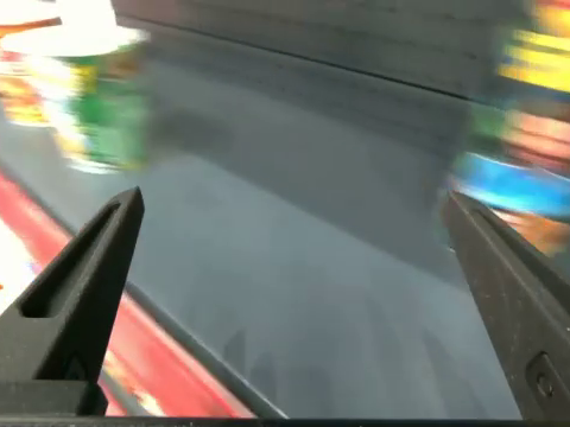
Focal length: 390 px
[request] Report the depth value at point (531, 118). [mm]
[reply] It's about 203 millimeters away.
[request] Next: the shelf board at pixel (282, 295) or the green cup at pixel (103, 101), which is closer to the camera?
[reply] The shelf board is in front.
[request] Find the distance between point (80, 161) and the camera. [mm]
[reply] 335 millimeters.
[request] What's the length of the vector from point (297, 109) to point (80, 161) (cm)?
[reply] About 23.8 centimeters apart.
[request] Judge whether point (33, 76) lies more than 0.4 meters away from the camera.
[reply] nope
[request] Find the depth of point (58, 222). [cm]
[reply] The camera is 29.6 centimeters from point (58, 222).
